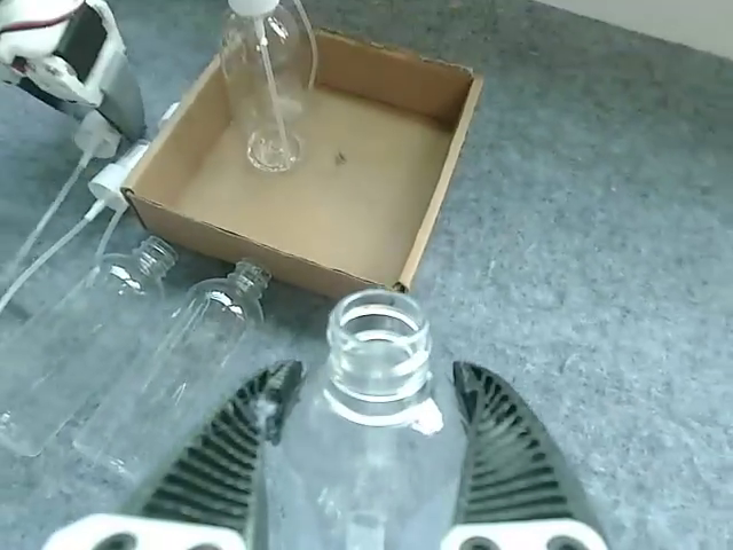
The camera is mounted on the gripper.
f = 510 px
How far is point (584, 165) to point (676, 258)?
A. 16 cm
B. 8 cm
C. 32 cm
B
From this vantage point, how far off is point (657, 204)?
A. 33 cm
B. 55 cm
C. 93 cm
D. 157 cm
A
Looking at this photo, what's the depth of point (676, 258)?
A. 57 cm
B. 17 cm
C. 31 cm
C
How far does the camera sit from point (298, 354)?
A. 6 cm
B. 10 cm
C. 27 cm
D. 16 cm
C
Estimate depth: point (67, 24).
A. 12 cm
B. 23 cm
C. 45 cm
B
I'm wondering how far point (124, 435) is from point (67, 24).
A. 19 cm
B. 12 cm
A
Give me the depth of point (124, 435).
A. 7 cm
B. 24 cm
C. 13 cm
B
